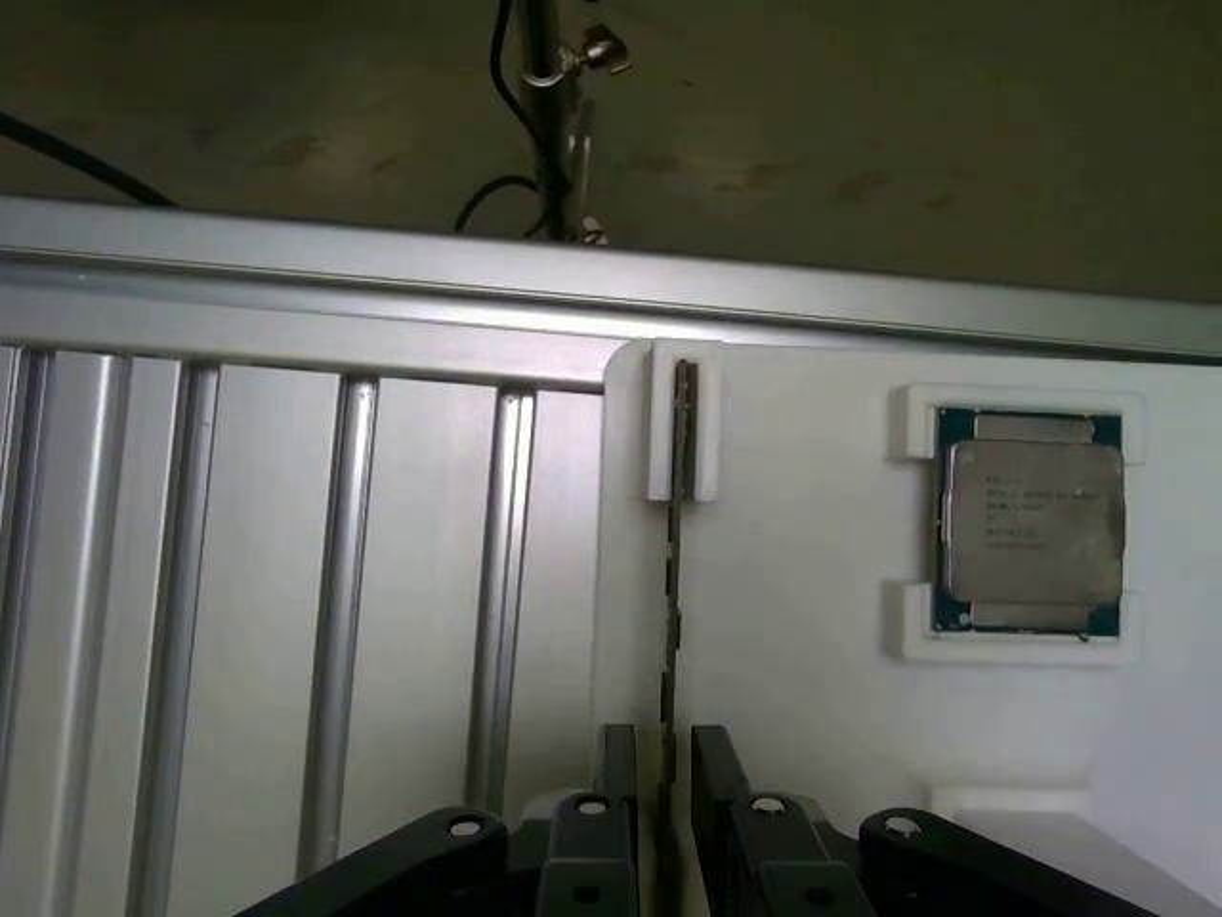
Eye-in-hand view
The breadth of the processor chip located at (1033,482) is about 4.3cm.
The distance between the camera and the processor chip located at (1033,482) comes out to 17.3cm.
